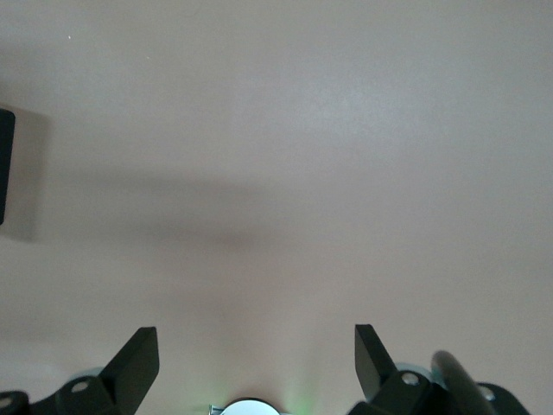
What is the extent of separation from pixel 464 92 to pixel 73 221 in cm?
75.5

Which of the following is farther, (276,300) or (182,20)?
(276,300)

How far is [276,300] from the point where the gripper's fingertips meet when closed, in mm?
512

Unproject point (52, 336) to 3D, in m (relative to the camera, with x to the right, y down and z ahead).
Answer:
(-0.476, 0.269, 0.696)

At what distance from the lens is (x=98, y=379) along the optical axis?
4.18 inches

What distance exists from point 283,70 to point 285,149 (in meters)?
0.134

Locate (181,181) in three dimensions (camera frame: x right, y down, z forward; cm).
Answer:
(-17.9, -5.1, 61.9)

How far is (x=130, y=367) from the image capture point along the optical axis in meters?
0.121

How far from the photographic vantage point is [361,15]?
0.550 meters

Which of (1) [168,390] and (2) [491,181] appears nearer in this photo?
(2) [491,181]

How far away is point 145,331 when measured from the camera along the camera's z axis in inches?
5.68

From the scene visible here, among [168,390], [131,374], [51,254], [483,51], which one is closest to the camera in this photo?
[131,374]

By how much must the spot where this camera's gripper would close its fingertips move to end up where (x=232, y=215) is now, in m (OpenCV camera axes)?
(-0.075, -0.047, 0.465)

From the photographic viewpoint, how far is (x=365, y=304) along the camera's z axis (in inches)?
25.81

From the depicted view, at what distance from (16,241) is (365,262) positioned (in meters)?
0.686

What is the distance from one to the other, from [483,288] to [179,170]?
62.0cm

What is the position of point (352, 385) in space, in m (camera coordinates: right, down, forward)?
(0.153, 0.368, 0.694)

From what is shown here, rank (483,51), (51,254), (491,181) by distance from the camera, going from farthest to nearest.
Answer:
(51,254), (491,181), (483,51)

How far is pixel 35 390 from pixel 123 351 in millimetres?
836

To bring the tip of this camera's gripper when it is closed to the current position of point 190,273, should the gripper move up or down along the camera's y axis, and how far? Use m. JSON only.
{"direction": "down", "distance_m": 0.067}

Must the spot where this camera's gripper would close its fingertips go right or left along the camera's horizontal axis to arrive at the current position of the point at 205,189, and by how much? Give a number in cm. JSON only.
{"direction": "left", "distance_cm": 12.5}

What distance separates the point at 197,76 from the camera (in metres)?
0.580

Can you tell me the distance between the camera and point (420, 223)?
2.031 ft

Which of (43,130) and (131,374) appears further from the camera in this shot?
(43,130)

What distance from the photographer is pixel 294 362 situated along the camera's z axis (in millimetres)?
688

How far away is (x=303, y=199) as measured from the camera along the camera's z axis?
618 mm

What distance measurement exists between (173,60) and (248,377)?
2.080 feet
